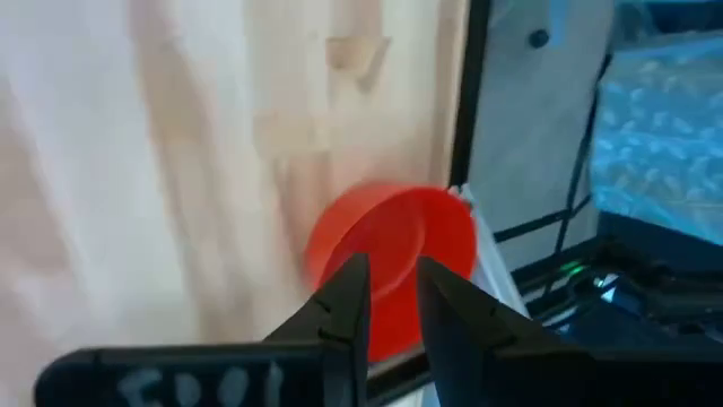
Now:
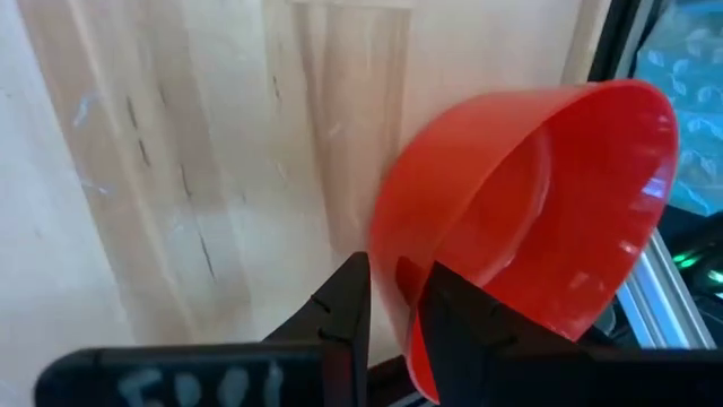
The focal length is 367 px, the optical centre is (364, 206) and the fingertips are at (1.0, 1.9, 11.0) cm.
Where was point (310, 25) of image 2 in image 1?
[279, 166]
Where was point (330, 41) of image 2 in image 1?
[290, 170]
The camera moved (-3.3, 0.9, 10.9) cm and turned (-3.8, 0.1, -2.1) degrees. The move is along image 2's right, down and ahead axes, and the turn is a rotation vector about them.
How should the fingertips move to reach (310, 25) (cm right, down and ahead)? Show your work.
Same point in image 1: (279, 166)
Lens distortion: small
Without the rotation = (279, 166) rotated by (3.8, -0.1, 2.1) degrees = (279, 138)
Shift in y = 138 - 25 = 113 px
Pixels from centre = 138 - 206 = -68 px
Depth = (focal length * move down - pixels from centre * move ahead) / shift = (367 * 0.9 - (-68) * 10.9) / 113 = (330.3 - (-741.2)) / 113 = 1071.5 / 113 = 9.5 cm
Right of the camera = (x - centre x) * depth / focal length = (310 - 364) * 9.5 / 367 = -1.4 cm
Down from the camera = (y - centre y) * depth / focal length = (25 - 206) * 9.5 / 367 = -4.7 cm
Offset = (right, down, depth) - fingertips = (-1.4, -4.7, 9.5) - (1.0, 1.9, 11.0) = (-2.4, -6.6, -1.5) cm
Between the fingers? no
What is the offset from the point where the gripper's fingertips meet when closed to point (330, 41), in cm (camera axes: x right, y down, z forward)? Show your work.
Same point in image 1: (290, 170)
Lens distortion: small
Without the rotation = (290, 170) rotated by (3.8, -0.1, 2.1) degrees = (290, 142)
Shift in y = 142 - 41 = 101 px
Pixels from centre = 142 - 206 = -64 px
Depth = (focal length * move down - pixels from centre * move ahead) / shift = (367 * 0.9 - (-64) * 10.9) / 101 = (330.3 - (-697.6)) / 101 = 1027.9 / 101 = 10.2 cm
Right of the camera = (x - centre x) * depth / focal length = (330 - 364) * 10.2 / 367 = -0.9 cm
Down from the camera = (y - centre y) * depth / focal length = (41 - 206) * 10.2 / 367 = -4.6 cm
Offset = (right, down, depth) - fingertips = (-0.9, -4.6, 10.2) - (1.0, 1.9, 11.0) = (-1.9, -6.5, -0.8) cm
Between the fingers? no
